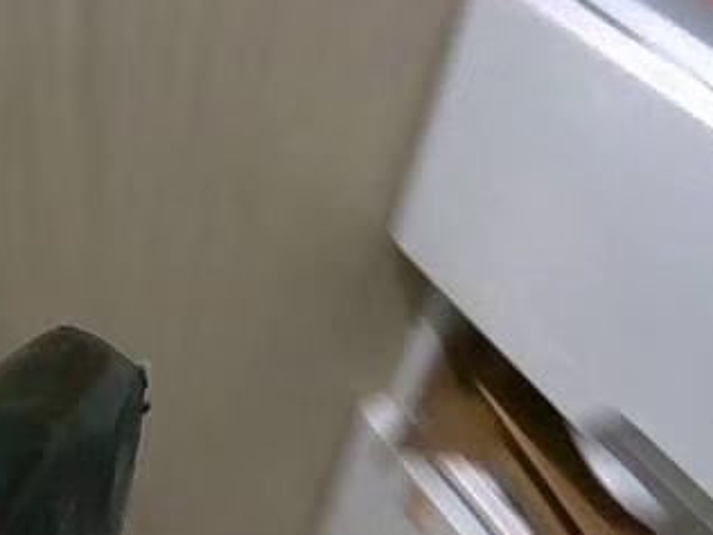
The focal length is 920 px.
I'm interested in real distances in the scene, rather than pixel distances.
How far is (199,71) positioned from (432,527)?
0.911ft

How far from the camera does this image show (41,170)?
1.087 feet

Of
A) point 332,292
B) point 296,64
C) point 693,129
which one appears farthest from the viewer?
point 332,292

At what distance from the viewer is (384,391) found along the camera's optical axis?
0.517 metres

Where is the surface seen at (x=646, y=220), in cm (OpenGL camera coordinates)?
(10.3, 1.6, -32.6)

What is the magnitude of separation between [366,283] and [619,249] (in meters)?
0.174

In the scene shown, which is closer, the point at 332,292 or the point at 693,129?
the point at 693,129

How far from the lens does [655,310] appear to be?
13.01 inches

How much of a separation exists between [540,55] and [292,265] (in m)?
0.158

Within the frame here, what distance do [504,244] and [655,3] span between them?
108 millimetres

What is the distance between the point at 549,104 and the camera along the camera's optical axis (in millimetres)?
348

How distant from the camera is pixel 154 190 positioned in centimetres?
36.7

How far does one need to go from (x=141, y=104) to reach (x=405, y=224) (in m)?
0.139

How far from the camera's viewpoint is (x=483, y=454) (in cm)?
46.9

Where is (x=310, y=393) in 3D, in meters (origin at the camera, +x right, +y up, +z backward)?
(-0.026, -0.073, -0.517)

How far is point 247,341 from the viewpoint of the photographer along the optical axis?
1.498 feet

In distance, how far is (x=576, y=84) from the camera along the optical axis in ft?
1.110

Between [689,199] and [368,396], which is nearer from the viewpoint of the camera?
[689,199]

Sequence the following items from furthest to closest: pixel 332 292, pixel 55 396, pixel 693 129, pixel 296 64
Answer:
1. pixel 332 292
2. pixel 296 64
3. pixel 693 129
4. pixel 55 396

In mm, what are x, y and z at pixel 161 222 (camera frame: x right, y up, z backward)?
(-80, 18, -379)

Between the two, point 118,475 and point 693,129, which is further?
point 693,129

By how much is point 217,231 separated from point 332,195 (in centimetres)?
5.9

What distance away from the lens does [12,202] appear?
33.2 cm
